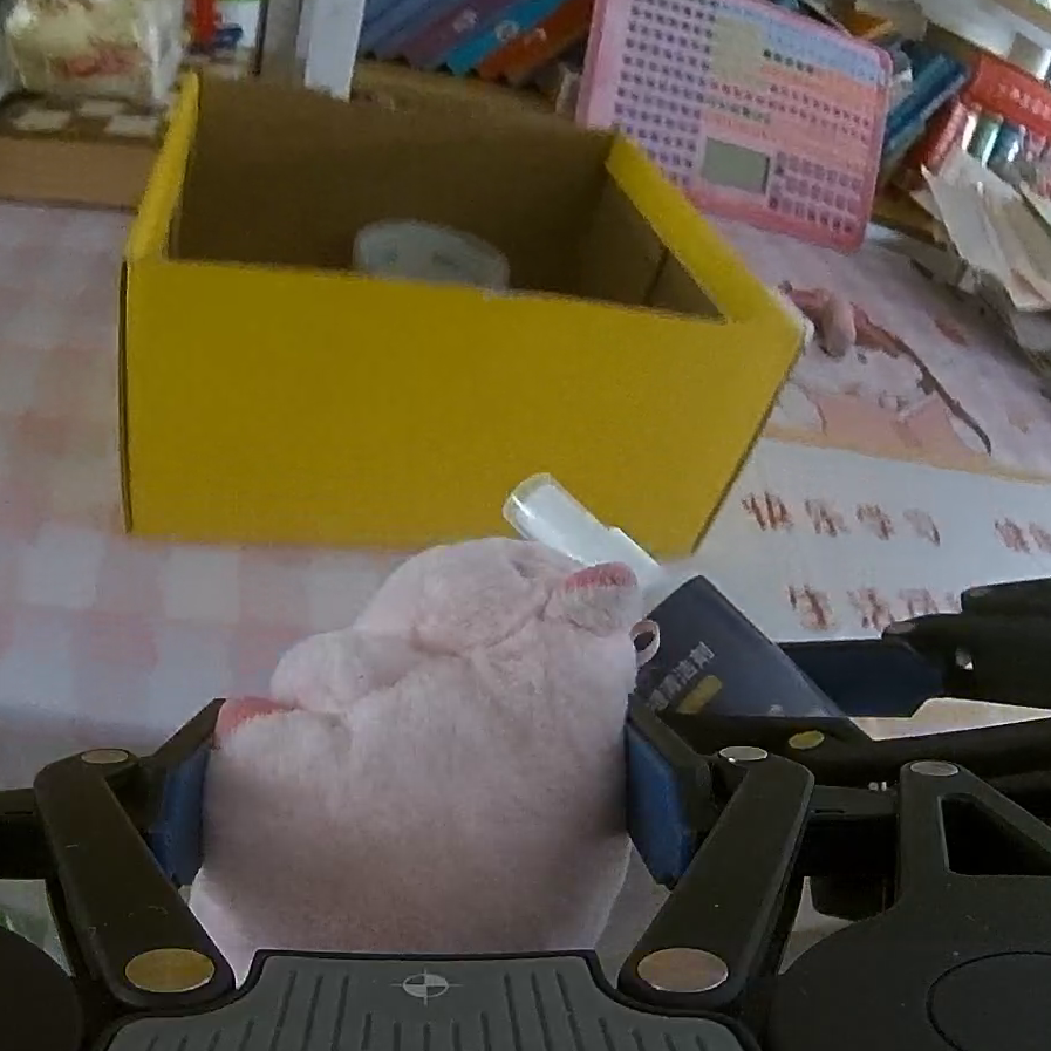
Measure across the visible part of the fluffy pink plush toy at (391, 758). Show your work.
True size ≈ 5.8 cm
Edges: (215, 751), (624, 769)
Apparent size = √((624 − 215)² + (769 − 751)²) = 409 px
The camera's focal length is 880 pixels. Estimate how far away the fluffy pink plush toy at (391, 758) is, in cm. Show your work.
Distance = focal length × true size ÷ apparent size = 880 × 5.8 ÷ 409 = 12.5 cm
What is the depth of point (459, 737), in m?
0.119
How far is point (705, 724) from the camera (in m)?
0.129
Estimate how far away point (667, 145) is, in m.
0.713
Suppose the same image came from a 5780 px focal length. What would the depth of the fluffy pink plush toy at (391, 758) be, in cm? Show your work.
Distance = focal length × true size ÷ apparent size = 5780 × 5.8 ÷ 409 = 82.0 cm
